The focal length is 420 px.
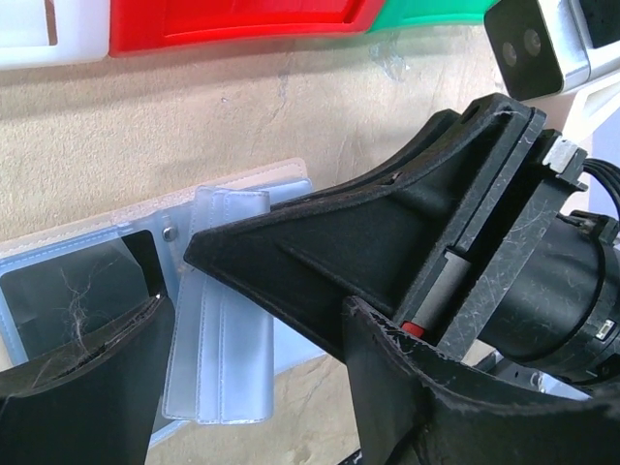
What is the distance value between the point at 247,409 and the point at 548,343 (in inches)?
4.57

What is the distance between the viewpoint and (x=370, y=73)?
245 mm

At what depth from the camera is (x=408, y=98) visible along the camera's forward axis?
27.0 cm

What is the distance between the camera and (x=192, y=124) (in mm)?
176

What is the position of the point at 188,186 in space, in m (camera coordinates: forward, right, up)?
(0.178, -0.053, 0.020)

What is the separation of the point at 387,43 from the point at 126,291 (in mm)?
202

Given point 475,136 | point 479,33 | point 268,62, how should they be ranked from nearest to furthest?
1. point 475,136
2. point 268,62
3. point 479,33

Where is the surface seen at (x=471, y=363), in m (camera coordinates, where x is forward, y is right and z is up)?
(0.360, 0.135, -0.111)

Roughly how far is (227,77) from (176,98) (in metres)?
0.03

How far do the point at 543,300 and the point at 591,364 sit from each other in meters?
0.03

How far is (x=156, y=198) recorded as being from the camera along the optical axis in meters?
0.17

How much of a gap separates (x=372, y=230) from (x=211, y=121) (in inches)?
3.51

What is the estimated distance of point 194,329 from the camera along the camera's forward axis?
0.17 m

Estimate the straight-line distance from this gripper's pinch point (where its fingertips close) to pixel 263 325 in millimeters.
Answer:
25

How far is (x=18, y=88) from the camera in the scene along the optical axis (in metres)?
0.13

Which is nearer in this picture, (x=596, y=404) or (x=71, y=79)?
(x=596, y=404)

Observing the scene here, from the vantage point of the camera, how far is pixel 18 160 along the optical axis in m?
0.14

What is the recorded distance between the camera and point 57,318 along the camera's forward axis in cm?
14.7

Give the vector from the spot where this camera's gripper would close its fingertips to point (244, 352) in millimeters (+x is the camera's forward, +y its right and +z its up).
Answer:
(21, -7, -22)

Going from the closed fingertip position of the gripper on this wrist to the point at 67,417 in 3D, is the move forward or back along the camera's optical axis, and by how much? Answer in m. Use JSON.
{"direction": "back", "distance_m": 0.078}

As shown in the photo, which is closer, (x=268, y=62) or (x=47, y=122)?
(x=47, y=122)

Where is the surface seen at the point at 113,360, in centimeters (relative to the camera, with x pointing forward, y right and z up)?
(8.9, -4.4, -2.9)

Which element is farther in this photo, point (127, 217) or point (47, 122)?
point (127, 217)

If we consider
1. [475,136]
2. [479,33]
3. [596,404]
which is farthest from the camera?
[479,33]

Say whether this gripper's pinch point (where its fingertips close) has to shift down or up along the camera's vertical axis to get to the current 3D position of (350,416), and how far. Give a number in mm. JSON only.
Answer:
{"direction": "down", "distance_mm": 90}

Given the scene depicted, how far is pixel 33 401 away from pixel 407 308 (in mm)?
109

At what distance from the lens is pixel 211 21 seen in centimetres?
14.0
